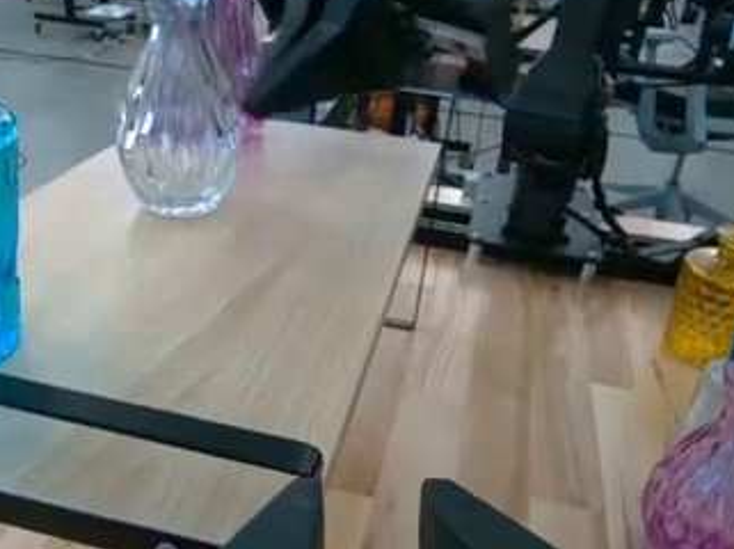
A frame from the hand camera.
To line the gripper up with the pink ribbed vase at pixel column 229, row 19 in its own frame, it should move 5.0 centimetres left and 9.8 centimetres up.
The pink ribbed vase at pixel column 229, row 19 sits 30.4 centimetres from the gripper's fingertips.
